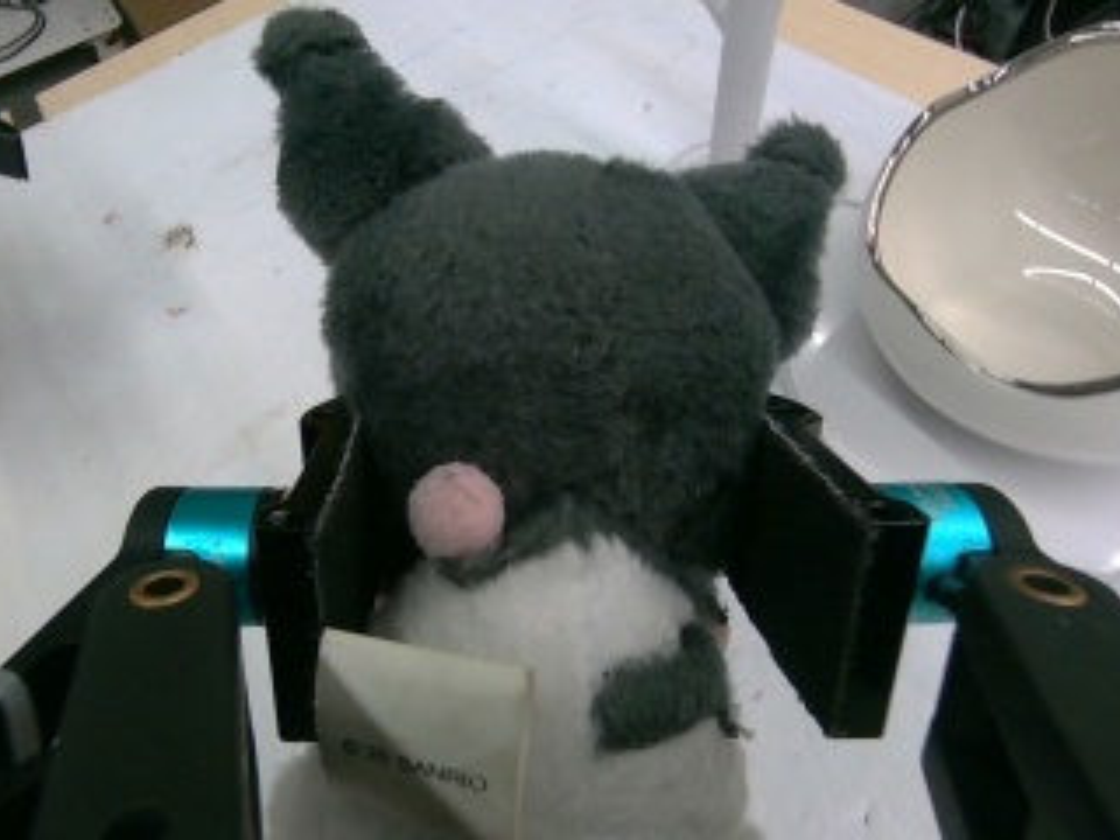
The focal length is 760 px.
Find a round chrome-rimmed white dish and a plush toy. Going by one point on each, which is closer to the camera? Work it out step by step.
Round chrome-rimmed white dish: pixel (1037, 288), depth ~ 28.4 cm
Plush toy: pixel (572, 295), depth ~ 8.0 cm
Depths: 8.0 < 28.4
Closer: plush toy
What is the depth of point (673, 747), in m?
0.077
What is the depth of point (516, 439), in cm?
8.1
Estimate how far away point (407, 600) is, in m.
0.086
